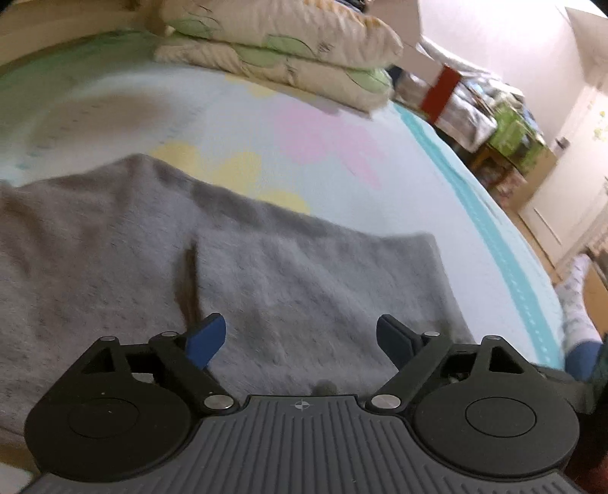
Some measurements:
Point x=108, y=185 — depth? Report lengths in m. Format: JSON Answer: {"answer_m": 0.205}
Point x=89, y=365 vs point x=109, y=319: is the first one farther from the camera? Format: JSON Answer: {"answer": false}
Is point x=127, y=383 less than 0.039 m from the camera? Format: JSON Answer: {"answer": false}
